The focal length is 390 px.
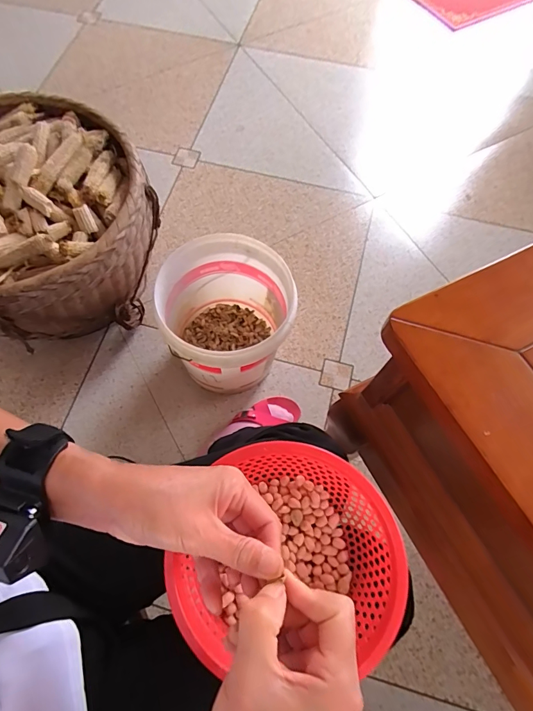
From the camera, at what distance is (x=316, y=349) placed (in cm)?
97.5

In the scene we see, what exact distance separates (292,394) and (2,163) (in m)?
0.763

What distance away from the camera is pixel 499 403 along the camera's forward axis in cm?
33.9

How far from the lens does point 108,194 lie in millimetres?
798

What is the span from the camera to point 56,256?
2.340 ft

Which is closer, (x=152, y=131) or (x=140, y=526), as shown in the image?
(x=140, y=526)

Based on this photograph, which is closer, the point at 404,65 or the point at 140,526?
the point at 140,526

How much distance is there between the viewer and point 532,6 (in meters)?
1.669

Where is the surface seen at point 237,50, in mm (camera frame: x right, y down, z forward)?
(-109, -1062, 1464)

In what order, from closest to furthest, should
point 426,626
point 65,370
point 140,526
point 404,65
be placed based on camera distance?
point 140,526 < point 426,626 < point 65,370 < point 404,65

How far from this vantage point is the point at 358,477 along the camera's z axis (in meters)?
0.308

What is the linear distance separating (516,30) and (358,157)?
38.19 inches

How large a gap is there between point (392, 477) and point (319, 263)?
674 mm

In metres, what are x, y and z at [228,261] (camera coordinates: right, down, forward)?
(-0.082, -0.193, 0.834)

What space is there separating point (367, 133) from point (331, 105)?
0.156m

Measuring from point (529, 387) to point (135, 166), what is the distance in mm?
778

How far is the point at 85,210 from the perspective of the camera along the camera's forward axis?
76.0cm

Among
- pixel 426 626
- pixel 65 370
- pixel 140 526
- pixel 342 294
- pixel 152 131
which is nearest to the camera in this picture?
pixel 140 526

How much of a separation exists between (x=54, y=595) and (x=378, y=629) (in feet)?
0.898

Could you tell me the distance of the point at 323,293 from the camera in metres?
1.047

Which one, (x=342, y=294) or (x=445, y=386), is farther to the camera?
(x=342, y=294)

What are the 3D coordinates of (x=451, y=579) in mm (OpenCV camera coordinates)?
(238, 292, 507)

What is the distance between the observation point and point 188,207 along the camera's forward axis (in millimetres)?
1149
